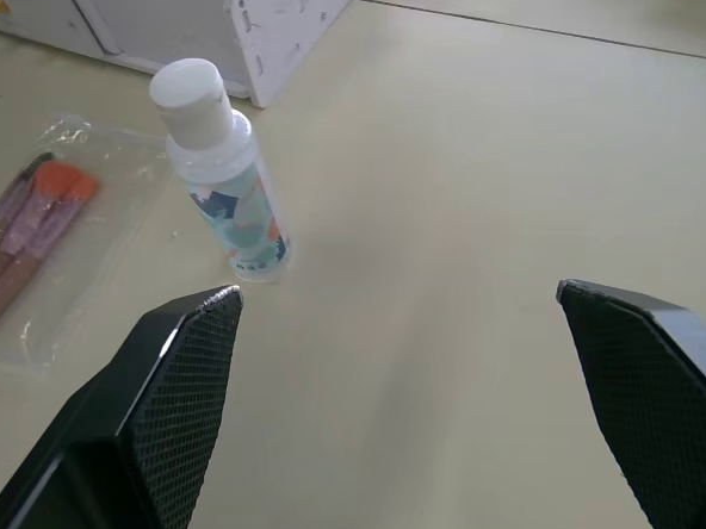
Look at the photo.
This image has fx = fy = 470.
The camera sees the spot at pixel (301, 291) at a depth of 21.6 centimeters.
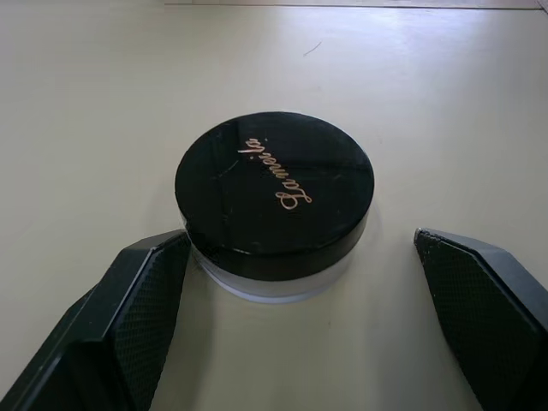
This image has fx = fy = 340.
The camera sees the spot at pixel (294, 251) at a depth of 7.4 centimeters.
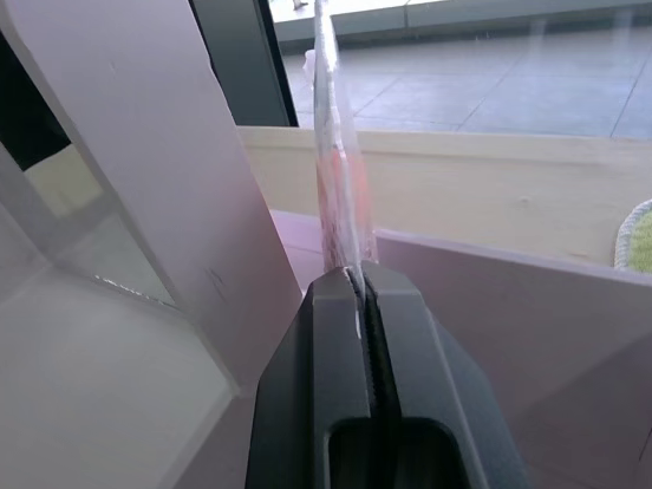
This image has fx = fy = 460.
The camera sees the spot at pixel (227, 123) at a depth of 10.9 centimeters.
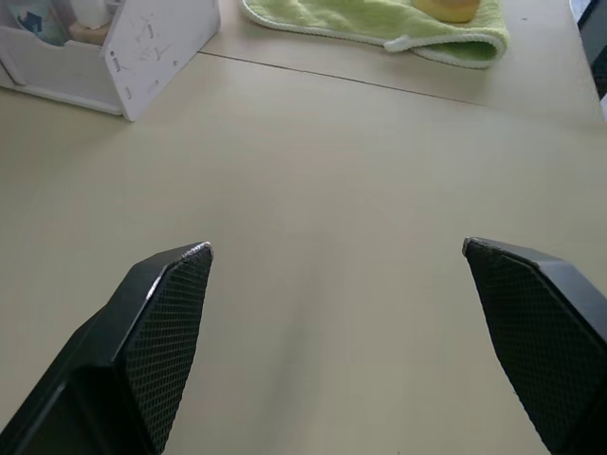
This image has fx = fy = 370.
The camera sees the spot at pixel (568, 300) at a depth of 6.3 centimeters.
